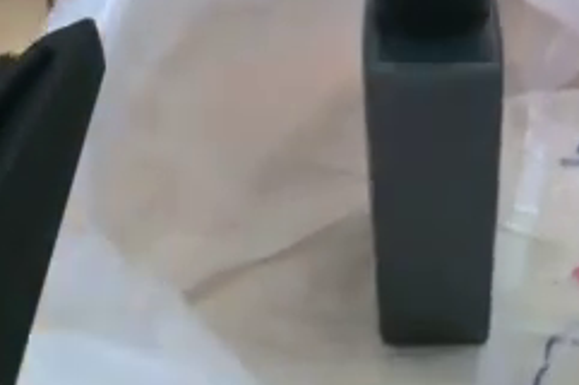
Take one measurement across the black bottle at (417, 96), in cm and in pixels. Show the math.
Real size ≈ 3.2 cm
Endpoints: (366, 96), (500, 96)
Apparent size = 500 - 366 = 134 px
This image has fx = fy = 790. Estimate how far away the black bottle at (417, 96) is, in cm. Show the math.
Distance = focal length * real size / apparent size = 790 * 3.2 / 134 = 18.9 cm
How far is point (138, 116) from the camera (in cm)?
22.5
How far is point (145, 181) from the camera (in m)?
0.233
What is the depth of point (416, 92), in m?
0.190
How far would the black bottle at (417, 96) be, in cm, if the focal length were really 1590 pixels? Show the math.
Distance = focal length * real size / apparent size = 1590 * 3.2 / 134 = 38.0 cm
